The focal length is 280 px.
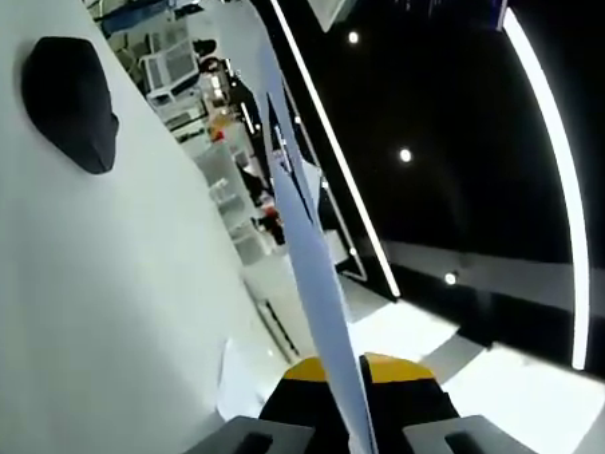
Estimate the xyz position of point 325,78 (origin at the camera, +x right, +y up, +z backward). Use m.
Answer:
(0.287, 2.263, -3.890)

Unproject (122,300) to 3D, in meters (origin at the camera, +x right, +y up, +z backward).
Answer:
(-0.102, -0.040, -0.130)

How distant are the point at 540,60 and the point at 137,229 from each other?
1.909 metres

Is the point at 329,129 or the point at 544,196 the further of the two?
the point at 329,129

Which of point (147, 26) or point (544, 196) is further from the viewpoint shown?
point (147, 26)

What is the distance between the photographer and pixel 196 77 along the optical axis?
2420 millimetres

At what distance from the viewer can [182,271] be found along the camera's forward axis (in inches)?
10.87

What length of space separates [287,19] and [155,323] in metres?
4.932

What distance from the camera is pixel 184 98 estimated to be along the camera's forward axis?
2.738m

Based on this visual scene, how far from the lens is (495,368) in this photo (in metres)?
2.300

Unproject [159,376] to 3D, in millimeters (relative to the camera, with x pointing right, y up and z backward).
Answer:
(-82, -80, -124)

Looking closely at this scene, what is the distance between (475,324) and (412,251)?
1.412 m

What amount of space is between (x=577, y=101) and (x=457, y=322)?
3.320m

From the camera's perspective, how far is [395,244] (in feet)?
13.836

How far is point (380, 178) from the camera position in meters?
3.812

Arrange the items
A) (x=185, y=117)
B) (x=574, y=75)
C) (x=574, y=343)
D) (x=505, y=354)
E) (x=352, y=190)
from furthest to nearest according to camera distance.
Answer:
(x=352, y=190)
(x=185, y=117)
(x=505, y=354)
(x=574, y=343)
(x=574, y=75)

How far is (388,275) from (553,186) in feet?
10.809

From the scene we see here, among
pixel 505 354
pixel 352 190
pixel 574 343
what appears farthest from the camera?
pixel 352 190

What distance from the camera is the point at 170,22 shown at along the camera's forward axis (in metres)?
2.512

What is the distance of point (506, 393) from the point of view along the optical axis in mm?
1929

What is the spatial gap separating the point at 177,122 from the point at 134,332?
3841 mm

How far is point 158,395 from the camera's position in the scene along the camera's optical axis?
0.365 ft

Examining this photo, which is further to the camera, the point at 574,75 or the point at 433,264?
the point at 433,264
